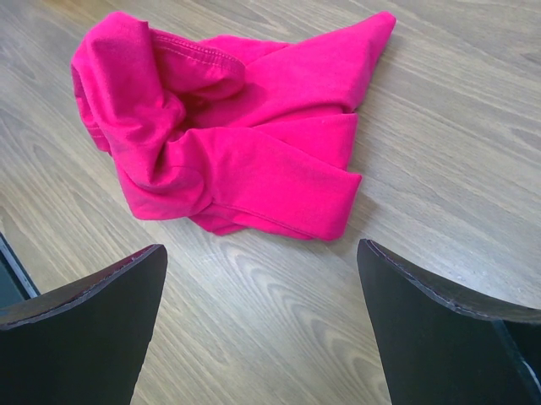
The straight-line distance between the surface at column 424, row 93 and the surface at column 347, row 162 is 9.9 cm.
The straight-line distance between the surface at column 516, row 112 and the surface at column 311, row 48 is 16.6 cm.
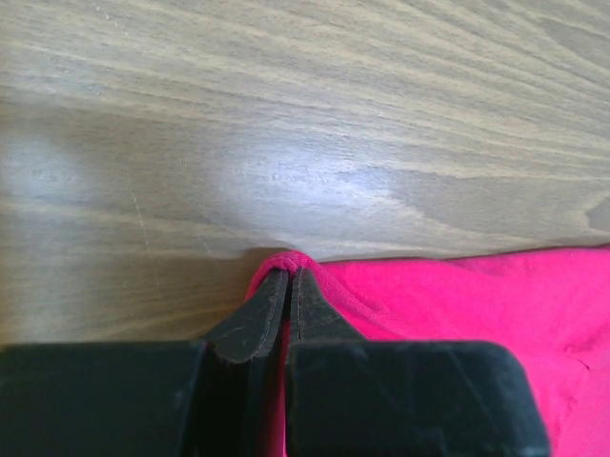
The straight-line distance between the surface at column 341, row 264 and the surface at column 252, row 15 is 10.3 cm.
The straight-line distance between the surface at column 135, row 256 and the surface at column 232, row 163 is 4.7 cm.
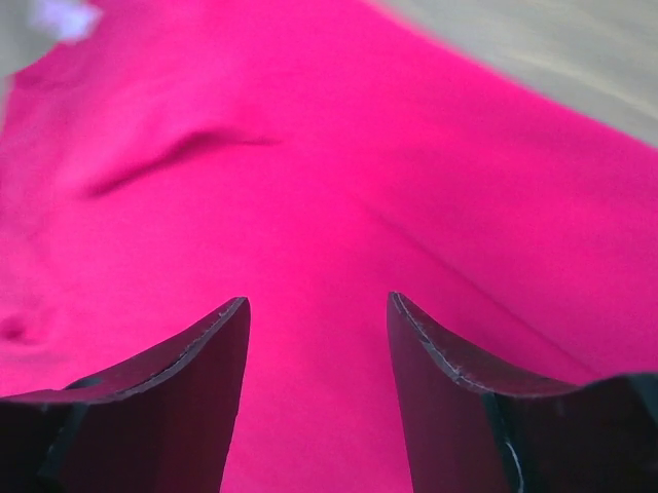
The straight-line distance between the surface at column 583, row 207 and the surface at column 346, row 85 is 13.9 cm.
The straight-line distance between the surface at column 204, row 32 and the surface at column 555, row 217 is 25.0 cm.
